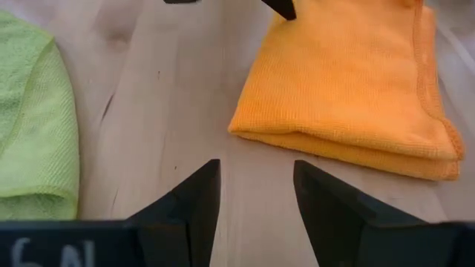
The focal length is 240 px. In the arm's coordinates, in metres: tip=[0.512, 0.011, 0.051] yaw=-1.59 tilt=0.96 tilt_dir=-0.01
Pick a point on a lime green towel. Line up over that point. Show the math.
Lime green towel: pixel (38, 123)
Where the gripper would land: (255, 210)
Offset right in the picture ≈ -0.155 m
Offset up in the picture ≈ 0.057 m
Picture right, in the arm's axes = (cos(yaw), sin(yaw)) = (cos(-1.59), sin(-1.59)) = (-0.019, -1.000)
Picture up, in the arm's axes = (-sin(yaw), cos(yaw)) = (1.000, -0.019)
Move = offset right × picture right + offset up × picture up = -0.155 × (-0.019, -1.000) + 0.057 × (1.000, -0.019) = (0.060, 0.154) m
New position = tip + move = (0.512, 0.011) + (0.060, 0.154) = (0.572, 0.165) m
Length of the move = √(0.060² + 0.154²) = 0.165 m
Lined up to begin with (within 0.02 m)? 0.165 ≥ 0.02, so no
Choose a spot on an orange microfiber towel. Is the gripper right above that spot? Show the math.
Orange microfiber towel: pixel (340, 103)
Where the gripper would land: (255, 210)
Offset right in the picture ≈ 0.066 m
Offset up in the picture ≈ 0.075 m
Picture right, in the arm's axes = (cos(yaw), sin(yaw)) = (cos(-1.59), sin(-1.59)) = (-0.019, -1.000)
Picture up, in the arm's axes = (-sin(yaw), cos(yaw)) = (1.000, -0.019)
Move = offset right × picture right + offset up × picture up = 0.066 × (-0.019, -1.000) + 0.075 × (1.000, -0.019) = (0.074, -0.067) m
New position = tip + move = (0.512, 0.011) + (0.074, -0.067) = (0.586, -0.056) m
Length of the move = √(0.074² + (-0.067)²) = 0.100 m
Lined up (within 0.02 m)? 0.100 ≥ 0.02, so no
